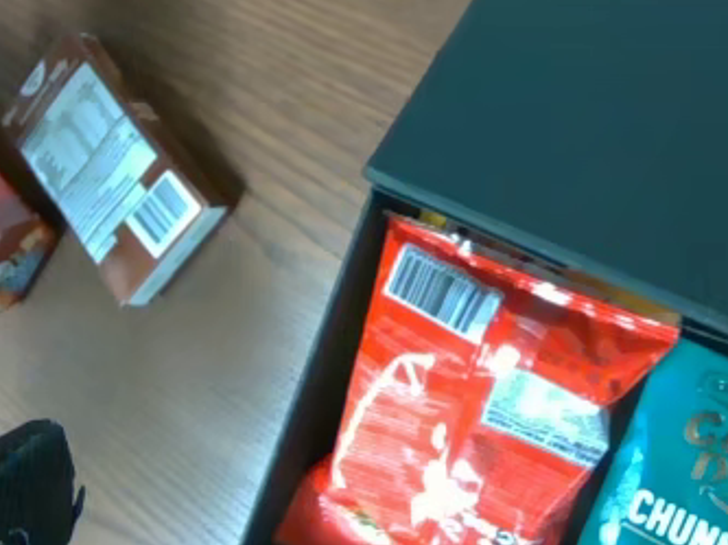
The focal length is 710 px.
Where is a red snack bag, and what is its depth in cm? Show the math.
Pixel: (501, 357)
Endpoints: (350, 391), (581, 485)
Apparent span = √((581 − 350)² + (485 − 391)²) = 249 px
Real span ≈ 9.1 cm
Depth = focal length × real span / apparent span = 710 × 9.1 / 249 = 25.9 cm
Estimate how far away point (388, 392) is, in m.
0.27
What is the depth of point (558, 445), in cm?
25.3
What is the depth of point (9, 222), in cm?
40.6
